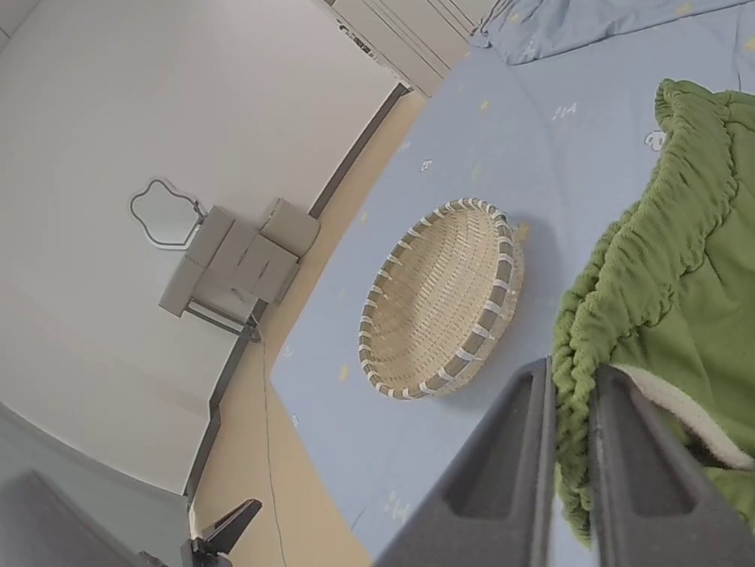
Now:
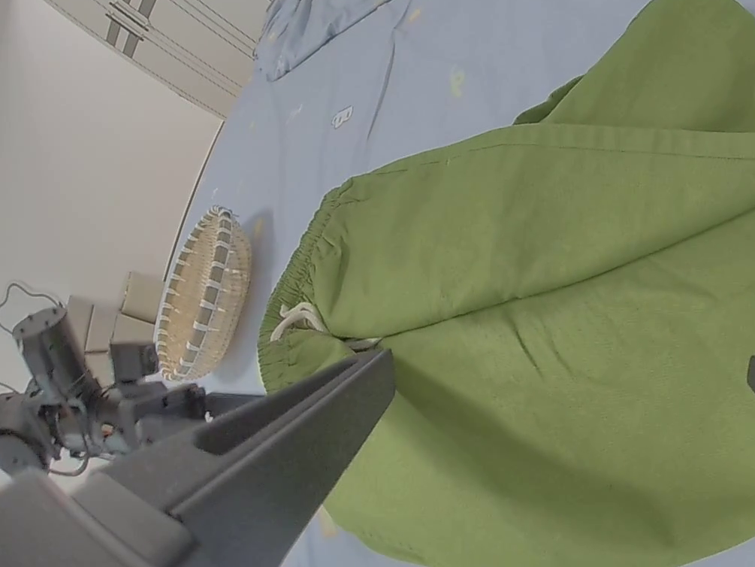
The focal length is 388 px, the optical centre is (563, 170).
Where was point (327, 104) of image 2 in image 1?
[627, 120]
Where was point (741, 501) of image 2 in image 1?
out of view
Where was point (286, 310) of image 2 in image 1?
[627, 383]
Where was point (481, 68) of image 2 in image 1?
out of view
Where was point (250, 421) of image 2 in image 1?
on the gripper
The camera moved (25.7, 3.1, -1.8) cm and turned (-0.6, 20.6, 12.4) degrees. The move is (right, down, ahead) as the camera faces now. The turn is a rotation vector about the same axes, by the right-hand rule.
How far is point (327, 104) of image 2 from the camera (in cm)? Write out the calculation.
Match in image 1: (627, 120)
Lens distortion: too large to triangulate
Depth ≈ 56.4 cm
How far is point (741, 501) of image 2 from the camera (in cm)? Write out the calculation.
Match in image 1: out of view, so can't triangulate
Depth ≈ 13.8 cm
